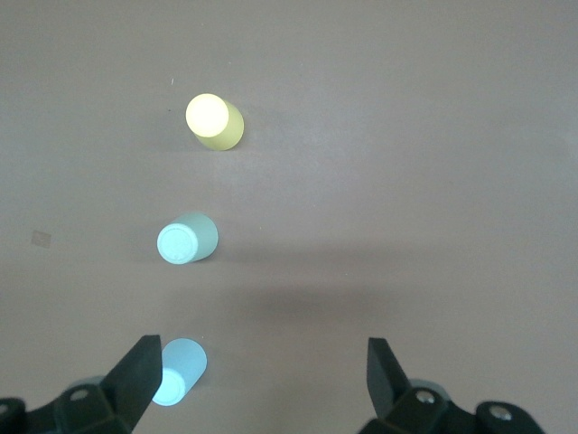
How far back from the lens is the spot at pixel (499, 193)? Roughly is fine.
54 cm.
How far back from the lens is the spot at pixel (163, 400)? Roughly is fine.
49 cm.
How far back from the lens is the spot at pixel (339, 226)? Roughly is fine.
55 cm.
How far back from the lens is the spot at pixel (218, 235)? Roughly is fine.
55 cm.
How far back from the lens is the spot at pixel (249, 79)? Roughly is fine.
53 cm.
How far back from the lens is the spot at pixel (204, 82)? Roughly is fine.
53 cm.
